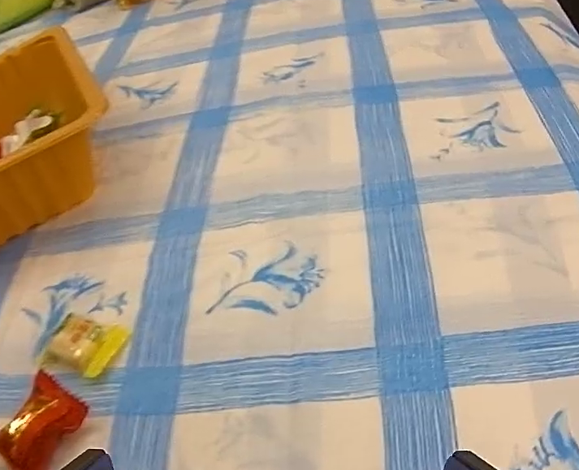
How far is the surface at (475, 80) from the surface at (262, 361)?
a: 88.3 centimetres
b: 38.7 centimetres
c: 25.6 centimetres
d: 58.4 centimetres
c
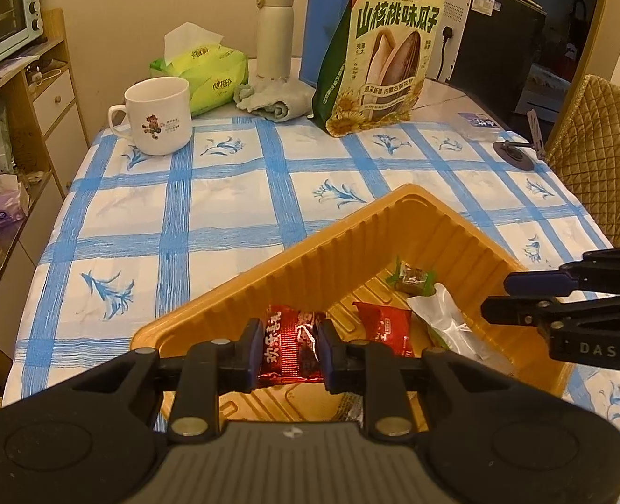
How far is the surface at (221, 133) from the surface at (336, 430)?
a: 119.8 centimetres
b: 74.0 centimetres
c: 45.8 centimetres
c
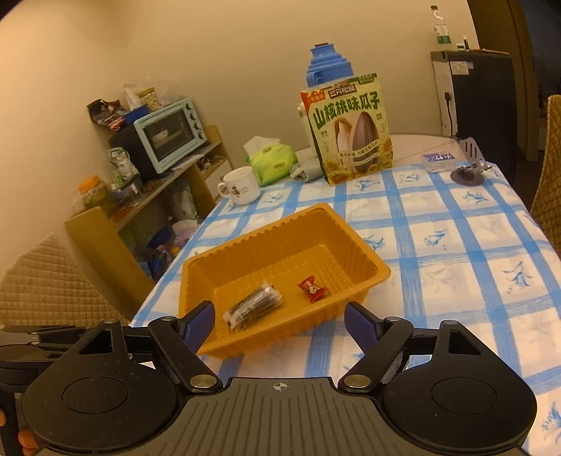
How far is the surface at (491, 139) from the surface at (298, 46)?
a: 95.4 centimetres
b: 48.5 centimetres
a
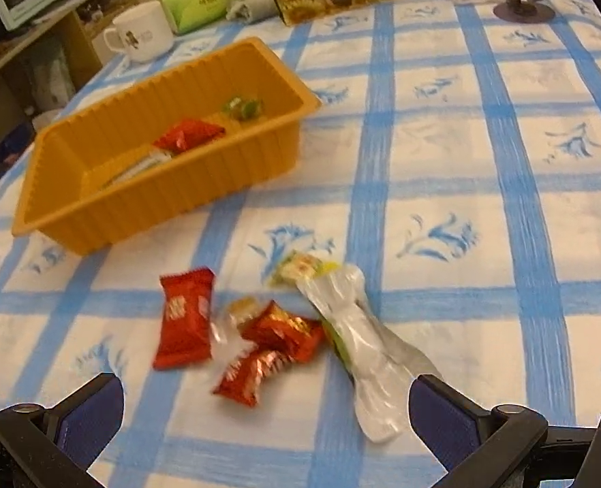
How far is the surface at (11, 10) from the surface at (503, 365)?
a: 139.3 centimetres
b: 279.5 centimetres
a
